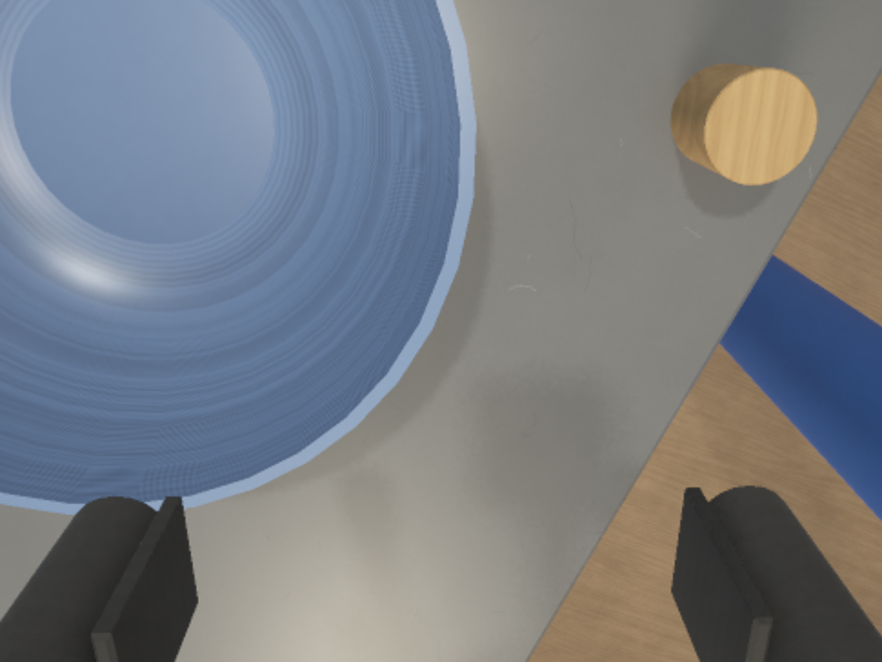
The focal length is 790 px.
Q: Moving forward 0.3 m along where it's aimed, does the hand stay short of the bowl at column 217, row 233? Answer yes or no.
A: no
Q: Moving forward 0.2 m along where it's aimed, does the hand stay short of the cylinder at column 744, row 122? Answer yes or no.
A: no
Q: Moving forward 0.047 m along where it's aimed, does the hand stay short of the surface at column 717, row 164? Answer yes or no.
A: yes
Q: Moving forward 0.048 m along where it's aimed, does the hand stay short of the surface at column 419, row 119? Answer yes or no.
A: yes
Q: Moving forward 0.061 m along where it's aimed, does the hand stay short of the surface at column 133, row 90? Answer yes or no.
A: yes
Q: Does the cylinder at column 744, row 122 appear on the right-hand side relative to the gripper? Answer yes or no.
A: yes
